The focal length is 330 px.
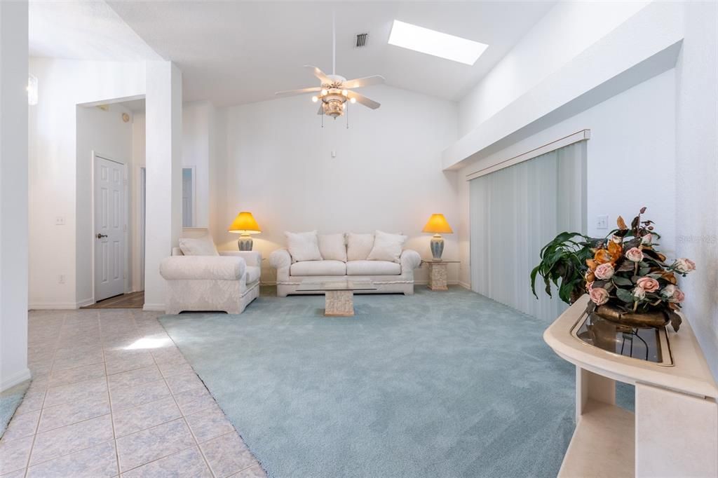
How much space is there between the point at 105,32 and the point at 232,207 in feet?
9.15

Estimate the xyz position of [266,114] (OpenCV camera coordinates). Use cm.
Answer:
(-160, -215, 567)

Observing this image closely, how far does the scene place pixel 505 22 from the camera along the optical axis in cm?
341

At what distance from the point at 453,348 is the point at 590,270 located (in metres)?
1.51

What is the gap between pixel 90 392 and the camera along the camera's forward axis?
1.85m

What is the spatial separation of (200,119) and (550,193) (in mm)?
5021

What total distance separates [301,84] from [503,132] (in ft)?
10.2

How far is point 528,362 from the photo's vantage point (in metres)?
2.23

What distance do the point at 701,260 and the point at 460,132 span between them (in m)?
4.72

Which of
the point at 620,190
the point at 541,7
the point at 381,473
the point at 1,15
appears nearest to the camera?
the point at 381,473

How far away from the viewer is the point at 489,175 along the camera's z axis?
178 inches

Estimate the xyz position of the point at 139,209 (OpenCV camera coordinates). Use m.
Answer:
(-3.37, -0.45, 5.05)

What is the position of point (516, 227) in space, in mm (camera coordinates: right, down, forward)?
(1843, -135, 3852)

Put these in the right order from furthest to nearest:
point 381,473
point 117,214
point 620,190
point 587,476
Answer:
point 117,214 → point 620,190 → point 381,473 → point 587,476

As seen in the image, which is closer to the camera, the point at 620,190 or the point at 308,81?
the point at 620,190

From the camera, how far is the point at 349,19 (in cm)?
360

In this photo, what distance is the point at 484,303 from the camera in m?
4.16

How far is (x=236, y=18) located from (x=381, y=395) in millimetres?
3708

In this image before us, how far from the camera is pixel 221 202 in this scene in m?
5.57

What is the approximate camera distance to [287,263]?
4754mm

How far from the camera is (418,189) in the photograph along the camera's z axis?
575 cm

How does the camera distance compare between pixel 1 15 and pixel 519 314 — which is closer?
pixel 1 15

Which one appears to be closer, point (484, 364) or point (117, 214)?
point (484, 364)
